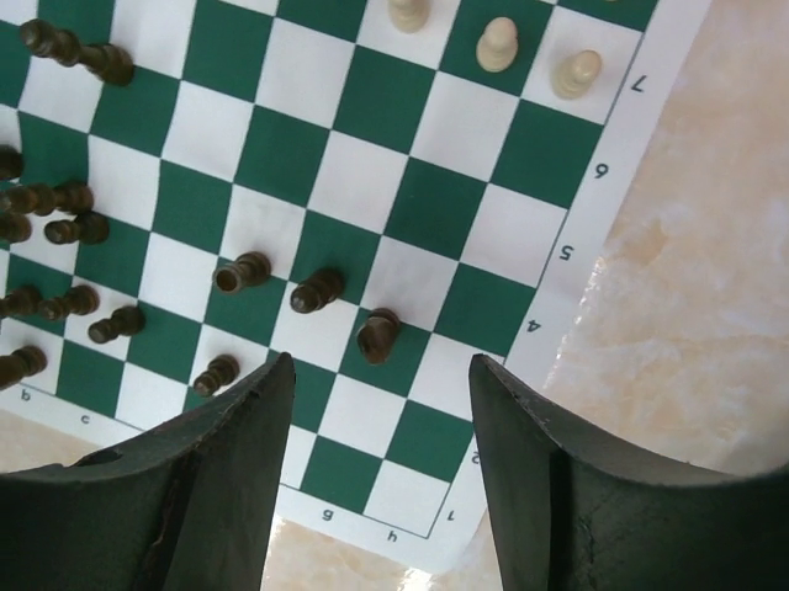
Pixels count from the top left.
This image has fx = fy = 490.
Question: If a tag for the gripper must sit beside it facing the small dark pawn @ (223, 369), should it go on the gripper's right or left side?
Answer: left

Question: Pulling the small dark pawn @ (223, 369) to centre it in the picture: is the trailing edge its right or left side?
Answer: left

